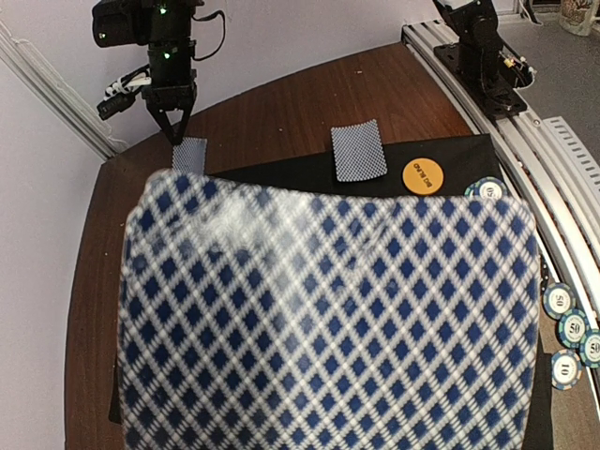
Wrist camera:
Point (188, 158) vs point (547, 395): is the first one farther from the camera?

yes

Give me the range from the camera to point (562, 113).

Roughly 0.334 m.

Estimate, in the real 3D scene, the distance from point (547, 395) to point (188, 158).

I'd say 0.511 m.

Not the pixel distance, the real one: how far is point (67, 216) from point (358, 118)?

Around 0.573 m.

